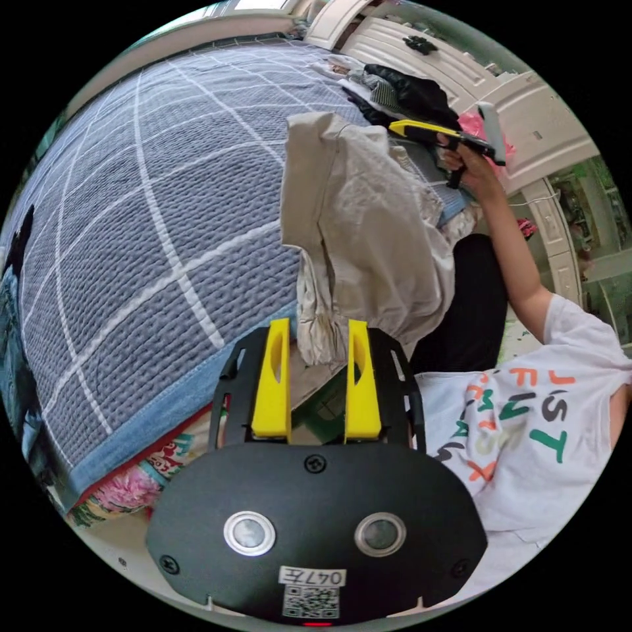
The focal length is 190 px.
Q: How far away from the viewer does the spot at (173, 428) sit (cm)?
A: Depth: 12.5 centimetres.
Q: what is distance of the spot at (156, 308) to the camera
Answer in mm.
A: It's 133 millimetres away.
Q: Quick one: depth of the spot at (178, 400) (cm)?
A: It's roughly 13.0 centimetres from the lens.
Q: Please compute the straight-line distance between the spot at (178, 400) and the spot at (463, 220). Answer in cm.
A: Looks like 69.7 centimetres.
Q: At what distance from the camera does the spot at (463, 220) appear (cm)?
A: Around 38.6 centimetres.
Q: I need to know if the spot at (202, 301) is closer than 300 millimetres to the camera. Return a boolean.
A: true
